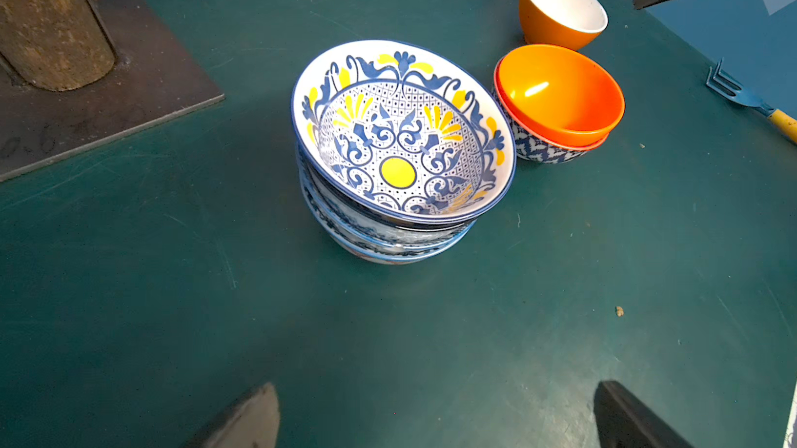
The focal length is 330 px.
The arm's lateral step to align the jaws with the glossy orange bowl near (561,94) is 11.9 centimetres right.
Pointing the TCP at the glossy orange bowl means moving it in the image up.
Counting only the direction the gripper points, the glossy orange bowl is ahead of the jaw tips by 26.2 centimetres.
